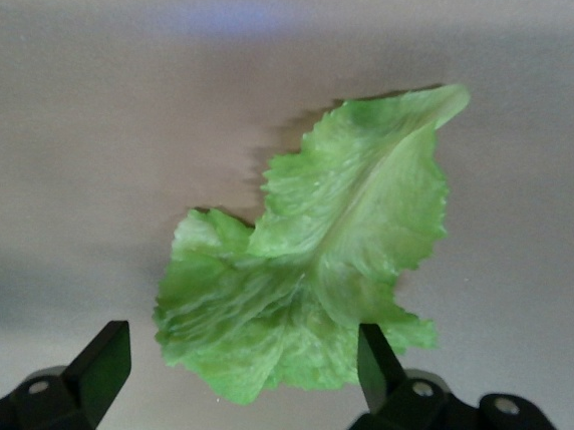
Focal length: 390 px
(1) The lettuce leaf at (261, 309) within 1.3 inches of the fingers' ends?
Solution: Yes
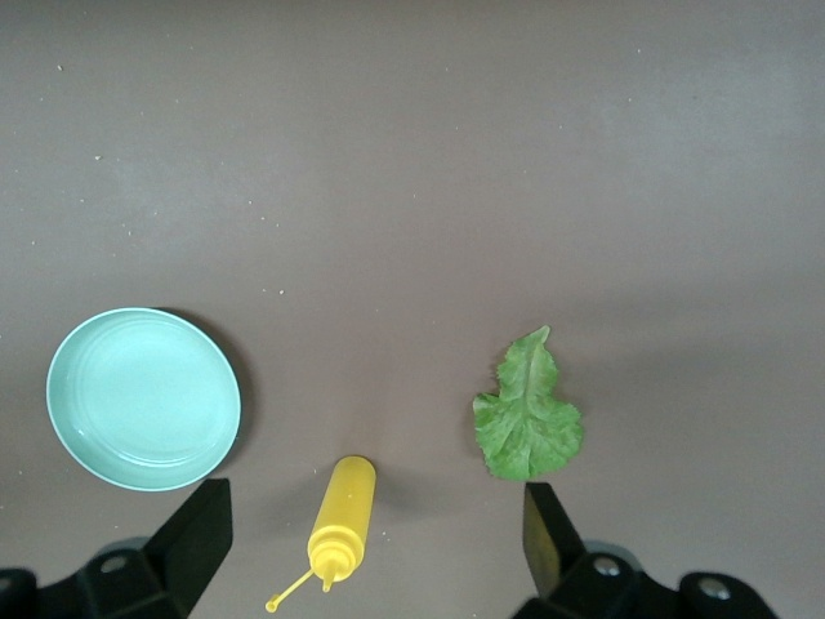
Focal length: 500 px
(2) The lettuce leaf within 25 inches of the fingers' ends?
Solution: Yes
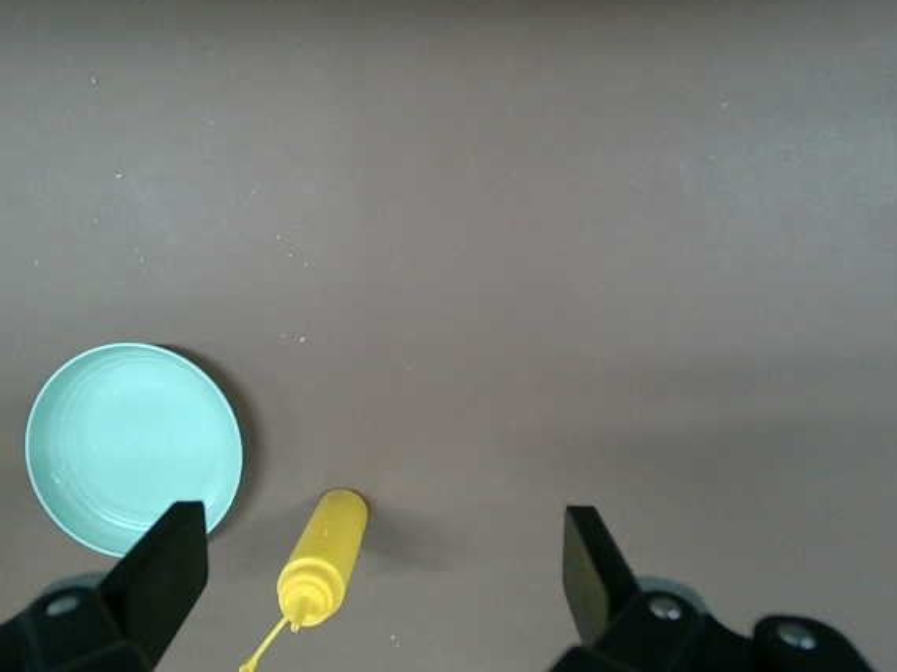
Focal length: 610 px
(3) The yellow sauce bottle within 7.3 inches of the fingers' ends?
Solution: No
